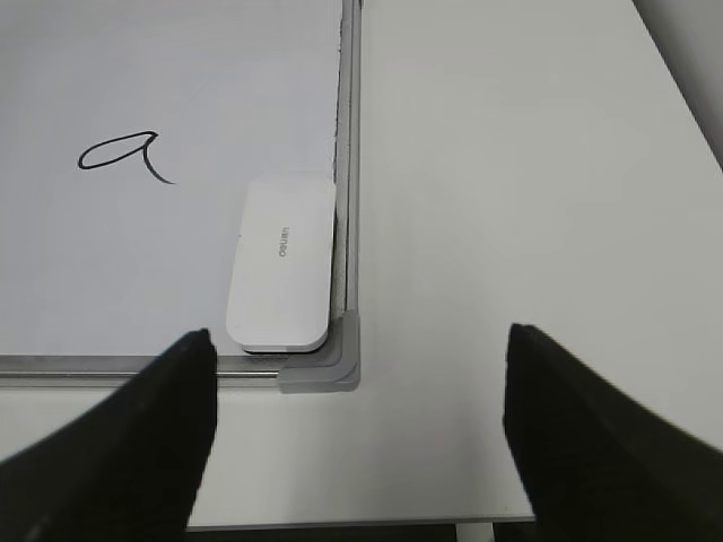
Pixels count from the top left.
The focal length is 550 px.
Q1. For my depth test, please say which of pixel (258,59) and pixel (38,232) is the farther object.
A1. Pixel (258,59).

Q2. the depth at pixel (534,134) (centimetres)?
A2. 44cm.

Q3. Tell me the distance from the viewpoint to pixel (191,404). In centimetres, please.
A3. 10cm.

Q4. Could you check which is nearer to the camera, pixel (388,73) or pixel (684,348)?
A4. Pixel (684,348).

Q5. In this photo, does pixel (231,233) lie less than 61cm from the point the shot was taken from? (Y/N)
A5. Y.

